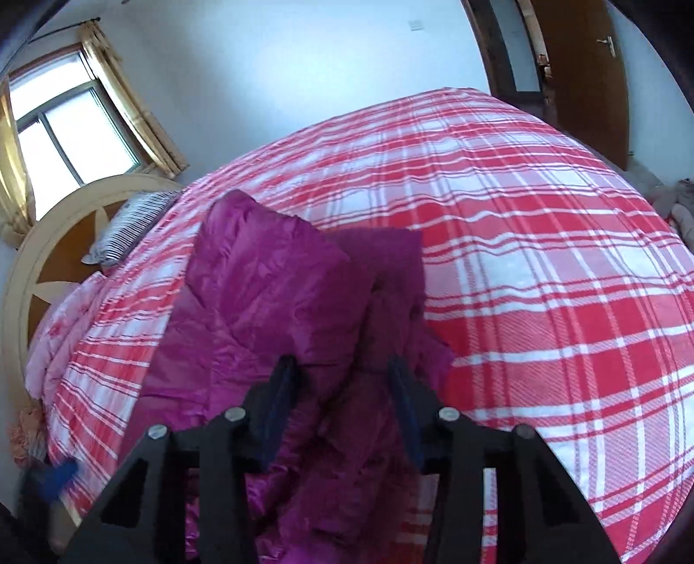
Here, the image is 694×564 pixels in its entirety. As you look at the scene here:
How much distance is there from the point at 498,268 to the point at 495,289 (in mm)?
25

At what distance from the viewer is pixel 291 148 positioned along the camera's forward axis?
2.870 ft

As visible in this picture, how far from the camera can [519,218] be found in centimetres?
25.0

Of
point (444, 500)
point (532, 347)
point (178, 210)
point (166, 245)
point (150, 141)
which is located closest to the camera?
point (444, 500)

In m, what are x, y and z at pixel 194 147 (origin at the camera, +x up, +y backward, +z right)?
(1.283, -1.978, -1.398)

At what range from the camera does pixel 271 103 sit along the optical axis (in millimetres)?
1801

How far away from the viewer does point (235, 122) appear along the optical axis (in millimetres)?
1915

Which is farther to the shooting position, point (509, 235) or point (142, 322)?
point (142, 322)

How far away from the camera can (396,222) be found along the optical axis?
1.061 ft

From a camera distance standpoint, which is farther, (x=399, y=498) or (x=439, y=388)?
(x=439, y=388)

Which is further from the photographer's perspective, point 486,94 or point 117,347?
point 486,94

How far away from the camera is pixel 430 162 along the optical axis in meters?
0.408

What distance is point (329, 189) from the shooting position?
0.463m

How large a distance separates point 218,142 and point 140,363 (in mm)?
2401

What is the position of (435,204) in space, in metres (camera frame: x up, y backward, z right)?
(0.099, -0.319, 0.113)

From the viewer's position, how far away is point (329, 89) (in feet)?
5.592

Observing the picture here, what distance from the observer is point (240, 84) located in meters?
1.663

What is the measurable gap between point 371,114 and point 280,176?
48.9 cm

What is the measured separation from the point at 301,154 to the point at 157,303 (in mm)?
574

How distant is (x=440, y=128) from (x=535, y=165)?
282 mm

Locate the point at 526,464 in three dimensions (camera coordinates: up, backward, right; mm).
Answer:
(-48, -47, 49)

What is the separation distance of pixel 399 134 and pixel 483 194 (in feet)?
1.189

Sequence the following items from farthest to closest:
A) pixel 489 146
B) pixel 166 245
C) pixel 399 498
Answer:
pixel 166 245 → pixel 489 146 → pixel 399 498
